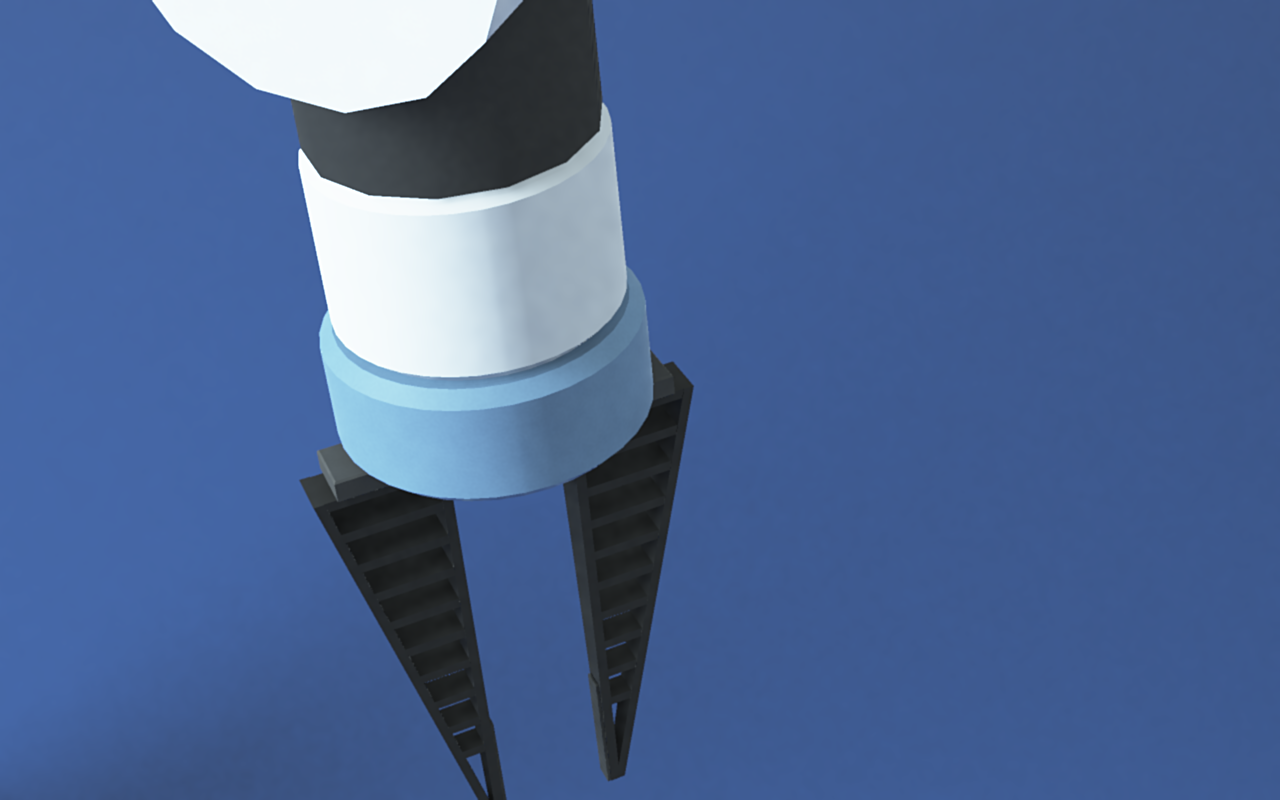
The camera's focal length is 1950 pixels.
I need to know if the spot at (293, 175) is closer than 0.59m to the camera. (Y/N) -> N
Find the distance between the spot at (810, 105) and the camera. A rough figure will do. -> 1.4m
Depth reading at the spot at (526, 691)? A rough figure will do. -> 0.9m
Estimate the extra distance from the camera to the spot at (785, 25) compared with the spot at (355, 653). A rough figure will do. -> 0.5m
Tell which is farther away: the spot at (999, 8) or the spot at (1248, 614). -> the spot at (999, 8)
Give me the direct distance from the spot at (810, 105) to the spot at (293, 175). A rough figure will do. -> 0.4m
